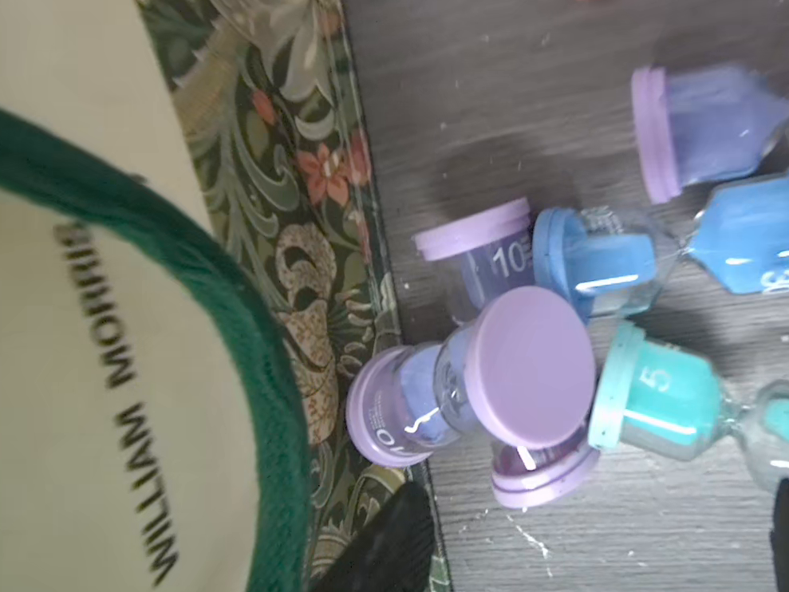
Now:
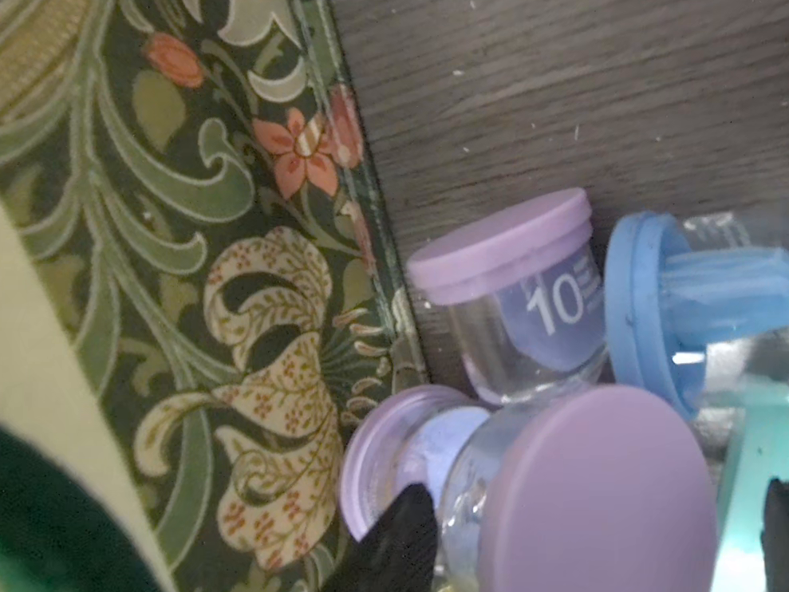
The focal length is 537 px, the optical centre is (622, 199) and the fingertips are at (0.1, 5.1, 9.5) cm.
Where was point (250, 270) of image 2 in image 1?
[296, 245]
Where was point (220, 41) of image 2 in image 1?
[281, 96]
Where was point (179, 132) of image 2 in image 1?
[266, 150]
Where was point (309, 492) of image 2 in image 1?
[321, 404]
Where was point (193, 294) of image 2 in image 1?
[271, 250]
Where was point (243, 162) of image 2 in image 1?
[293, 175]
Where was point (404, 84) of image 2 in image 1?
[405, 131]
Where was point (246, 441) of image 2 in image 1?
[292, 352]
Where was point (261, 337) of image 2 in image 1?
[300, 290]
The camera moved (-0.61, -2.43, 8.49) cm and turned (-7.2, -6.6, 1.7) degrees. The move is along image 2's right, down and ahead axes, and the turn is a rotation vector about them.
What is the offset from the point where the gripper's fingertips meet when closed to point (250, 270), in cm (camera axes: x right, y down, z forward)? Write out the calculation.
Match in image 1: (296, 245)
Lens distortion: small
Corrected for the turn = (296, 245) rotated by (7.2, 6.6, -1.7) degrees = (377, 185)
Parallax in x = 377 - 250 = 127 px
Pixels from centre = 377 - 622 = -245 px
Depth = (focal length · move right - pixels from centre · move ahead) / parallax = (537 · (-0.61) - (-245) · 8.49) / 127 = (-327.57 - (-2080.05)) / 127 = 1752.48 / 127 = 13.8 cm
Right of the camera = (x - centre x) · depth / focal length = (250 - 622) · 13.8 / 537 = -9.6 cm
Down from the camera = (y - centre y) · depth / focal length = (270 - 199) · 13.8 / 537 = 1.8 cm
From the fingertips = (right, down, depth) - fingertips = (-9.6, 1.8, 13.8) - (0.1, 5.1, 9.5) = (-9.7, -3.3, 4.3) cm
Between the fingers? no
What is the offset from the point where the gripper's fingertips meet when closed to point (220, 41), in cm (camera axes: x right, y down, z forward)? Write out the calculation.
Match in image 1: (281, 96)
Lens distortion: small
Corrected for the turn = (281, 96) rotated by (7.2, 6.6, -1.7) degrees = (350, 42)
Parallax in x = 350 - 220 = 130 px
Pixels from centre = 350 - 622 = -272 px
Depth = (focal length · move right - pixels from centre · move ahead) / parallax = (537 · (-0.61) - (-272) · 8.49) / 130 = (-327.57 - (-2309.28)) / 130 = 1981.71 / 130 = 15.2 cm
Right of the camera ≈ -11.4 cm
Down from the camera ≈ -4.2 cm
From the fingertips = (right, down, depth) - fingertips = (-11.4, -4.2, 15.2) - (0.1, 5.1, 9.5) = (-11.5, -9.3, 5.7) cm
Between the fingers? no
